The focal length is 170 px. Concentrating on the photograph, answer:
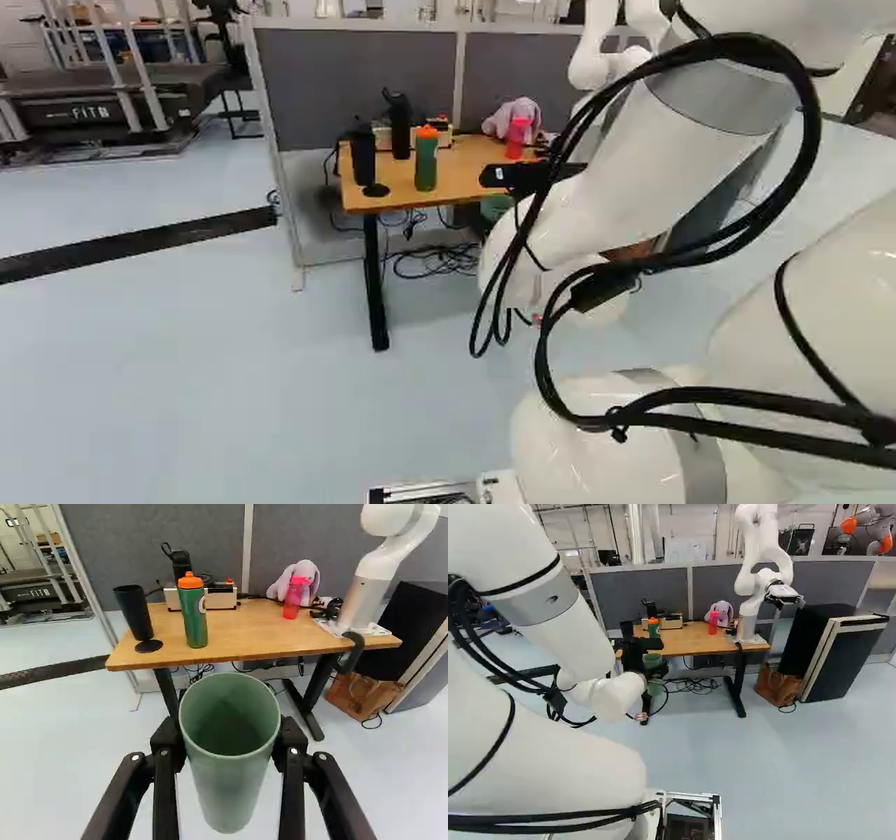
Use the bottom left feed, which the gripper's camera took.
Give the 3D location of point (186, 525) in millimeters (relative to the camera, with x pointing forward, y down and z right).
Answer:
(805, -751, -211)

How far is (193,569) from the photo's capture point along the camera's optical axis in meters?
0.93

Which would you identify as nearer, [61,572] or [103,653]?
[103,653]

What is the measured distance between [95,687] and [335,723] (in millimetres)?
1919

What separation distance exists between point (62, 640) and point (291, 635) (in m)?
2.71

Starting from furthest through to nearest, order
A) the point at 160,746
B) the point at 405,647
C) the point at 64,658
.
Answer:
1. the point at 64,658
2. the point at 405,647
3. the point at 160,746

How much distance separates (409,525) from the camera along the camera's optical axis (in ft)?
1.49

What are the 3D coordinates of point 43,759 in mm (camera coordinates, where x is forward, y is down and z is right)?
(935, 478, -1096)

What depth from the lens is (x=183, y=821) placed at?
74.5cm

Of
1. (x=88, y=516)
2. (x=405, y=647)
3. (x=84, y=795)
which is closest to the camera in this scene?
(x=88, y=516)

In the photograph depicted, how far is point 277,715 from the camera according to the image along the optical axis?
120 mm

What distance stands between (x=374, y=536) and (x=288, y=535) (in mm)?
534

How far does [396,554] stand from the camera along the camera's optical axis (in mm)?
509

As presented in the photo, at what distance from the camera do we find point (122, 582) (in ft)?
2.97

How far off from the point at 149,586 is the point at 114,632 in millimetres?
372

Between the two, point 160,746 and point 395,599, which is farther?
point 395,599

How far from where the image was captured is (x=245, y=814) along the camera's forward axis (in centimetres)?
15.6

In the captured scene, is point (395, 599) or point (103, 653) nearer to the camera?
point (395, 599)

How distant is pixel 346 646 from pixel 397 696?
3.086ft

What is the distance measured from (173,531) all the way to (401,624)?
1.42 meters

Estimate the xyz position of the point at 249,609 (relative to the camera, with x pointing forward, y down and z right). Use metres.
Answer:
(0.877, -0.362, 0.102)

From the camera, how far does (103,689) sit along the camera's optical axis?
1.38 m

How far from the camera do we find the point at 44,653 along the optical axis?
1.81m
